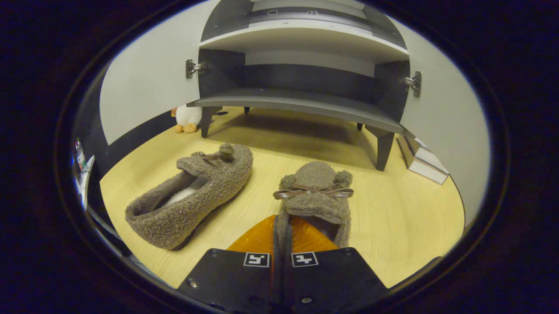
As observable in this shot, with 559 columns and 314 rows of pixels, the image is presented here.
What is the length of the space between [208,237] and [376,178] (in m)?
0.31

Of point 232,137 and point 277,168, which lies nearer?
point 277,168

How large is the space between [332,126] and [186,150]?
1.466 feet

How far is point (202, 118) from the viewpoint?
310 mm

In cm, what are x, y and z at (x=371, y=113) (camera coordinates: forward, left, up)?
(22.3, -18.6, 10.8)

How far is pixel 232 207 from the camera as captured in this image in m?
0.18

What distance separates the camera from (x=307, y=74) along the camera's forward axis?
0.38 meters

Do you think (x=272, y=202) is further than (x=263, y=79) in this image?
No

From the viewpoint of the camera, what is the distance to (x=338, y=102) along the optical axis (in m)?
0.26

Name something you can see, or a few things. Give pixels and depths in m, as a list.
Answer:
- wooden floor (393,209): 0.165 m
- white plush toy (188,116): 0.365 m

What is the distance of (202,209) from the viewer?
124 millimetres

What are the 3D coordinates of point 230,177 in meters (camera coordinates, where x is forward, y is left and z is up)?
(0.168, 0.063, -0.025)

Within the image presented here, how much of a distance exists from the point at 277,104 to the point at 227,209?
0.667 ft

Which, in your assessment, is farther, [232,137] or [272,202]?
[232,137]

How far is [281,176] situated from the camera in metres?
0.24

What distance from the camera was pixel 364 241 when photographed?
5.04 inches

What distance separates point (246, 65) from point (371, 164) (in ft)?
1.80

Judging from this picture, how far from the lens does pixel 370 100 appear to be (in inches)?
14.00
